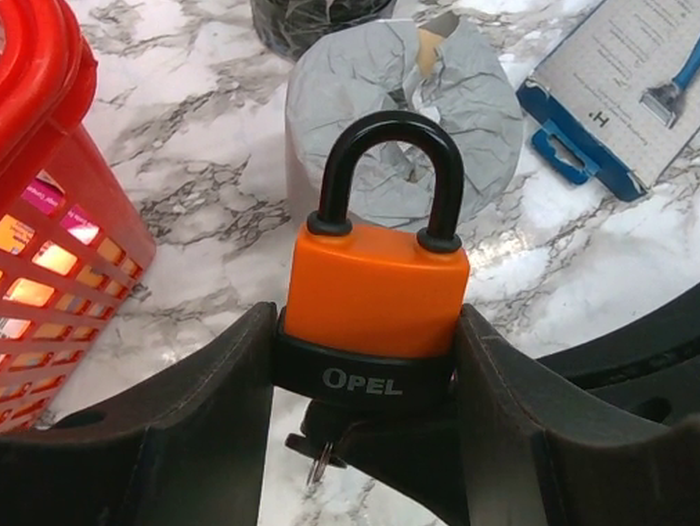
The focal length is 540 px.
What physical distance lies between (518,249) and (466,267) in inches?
10.20

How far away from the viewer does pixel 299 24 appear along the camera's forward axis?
1.086ft

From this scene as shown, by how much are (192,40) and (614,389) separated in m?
0.358

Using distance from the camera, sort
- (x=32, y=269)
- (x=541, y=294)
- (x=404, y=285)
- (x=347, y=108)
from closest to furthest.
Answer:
(x=404, y=285)
(x=32, y=269)
(x=347, y=108)
(x=541, y=294)

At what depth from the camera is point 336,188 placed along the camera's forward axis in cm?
13.1

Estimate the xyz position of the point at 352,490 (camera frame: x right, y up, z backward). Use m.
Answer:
(0.002, -0.141, -0.340)

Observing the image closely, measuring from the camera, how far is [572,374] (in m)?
0.140

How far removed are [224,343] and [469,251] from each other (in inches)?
10.93

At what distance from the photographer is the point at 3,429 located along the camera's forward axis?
11.23 inches

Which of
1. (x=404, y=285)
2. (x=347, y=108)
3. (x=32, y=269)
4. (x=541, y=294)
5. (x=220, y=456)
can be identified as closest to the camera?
(x=220, y=456)

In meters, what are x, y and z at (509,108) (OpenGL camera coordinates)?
(0.080, 0.077, -0.265)

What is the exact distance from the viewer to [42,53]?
0.121 meters

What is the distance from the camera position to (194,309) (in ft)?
1.153

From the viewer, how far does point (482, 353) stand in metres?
0.107

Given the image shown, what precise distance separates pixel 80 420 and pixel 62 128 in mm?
87

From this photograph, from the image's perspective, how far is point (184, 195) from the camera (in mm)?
363

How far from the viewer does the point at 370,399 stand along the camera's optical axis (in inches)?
5.24

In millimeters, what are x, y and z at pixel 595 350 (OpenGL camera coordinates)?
(67, -24, -142)

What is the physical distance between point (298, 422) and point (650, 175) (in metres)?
0.287

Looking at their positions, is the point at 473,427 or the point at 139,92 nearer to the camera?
the point at 473,427

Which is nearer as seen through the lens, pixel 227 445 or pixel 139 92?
pixel 227 445

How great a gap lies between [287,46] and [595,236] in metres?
0.253

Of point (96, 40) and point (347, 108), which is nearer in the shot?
point (347, 108)
